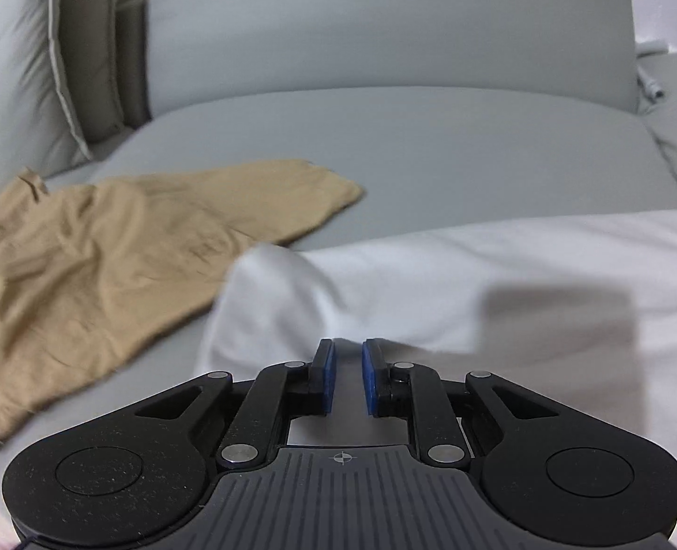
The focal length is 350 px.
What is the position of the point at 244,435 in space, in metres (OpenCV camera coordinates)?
(-0.020, 0.034, 0.067)

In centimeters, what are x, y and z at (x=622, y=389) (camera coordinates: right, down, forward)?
(13.6, 5.5, 12.0)

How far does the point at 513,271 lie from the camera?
0.612 feet

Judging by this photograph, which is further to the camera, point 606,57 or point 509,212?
point 606,57

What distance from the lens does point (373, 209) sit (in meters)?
0.247

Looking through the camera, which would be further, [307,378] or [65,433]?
[307,378]

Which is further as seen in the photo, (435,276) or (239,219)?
(239,219)

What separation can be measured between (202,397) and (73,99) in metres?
0.642

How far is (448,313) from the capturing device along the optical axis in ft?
0.550

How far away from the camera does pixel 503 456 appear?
5.6 cm

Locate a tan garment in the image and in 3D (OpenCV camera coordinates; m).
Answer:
(104,258), at (-0.169, -0.011, 0.212)

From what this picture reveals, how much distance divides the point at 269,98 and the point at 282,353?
42.3 cm

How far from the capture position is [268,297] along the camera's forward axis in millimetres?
171

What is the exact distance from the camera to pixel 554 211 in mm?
223

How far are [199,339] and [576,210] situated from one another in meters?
0.275

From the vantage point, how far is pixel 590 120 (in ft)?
1.072

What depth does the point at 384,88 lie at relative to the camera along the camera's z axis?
0.427 metres

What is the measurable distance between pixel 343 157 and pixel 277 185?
0.225 feet
